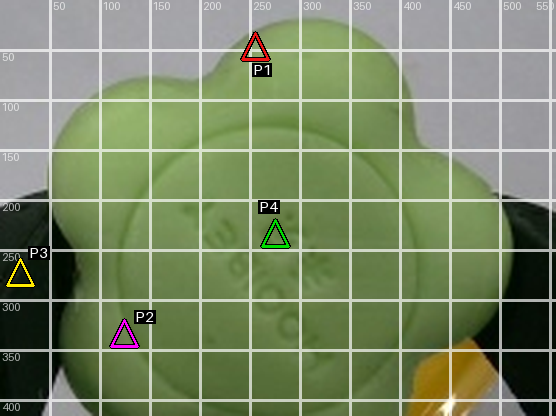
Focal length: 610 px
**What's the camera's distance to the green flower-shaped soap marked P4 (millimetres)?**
Close to 73 millimetres.

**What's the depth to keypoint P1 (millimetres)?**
Close to 78 millimetres.

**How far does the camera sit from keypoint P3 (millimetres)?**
Around 70 millimetres.

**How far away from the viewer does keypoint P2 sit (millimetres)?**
Approximately 75 millimetres.

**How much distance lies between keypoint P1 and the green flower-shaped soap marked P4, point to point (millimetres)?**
Roughly 24 millimetres in a straight line.

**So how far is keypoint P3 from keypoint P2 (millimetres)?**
Around 15 millimetres, point to point.

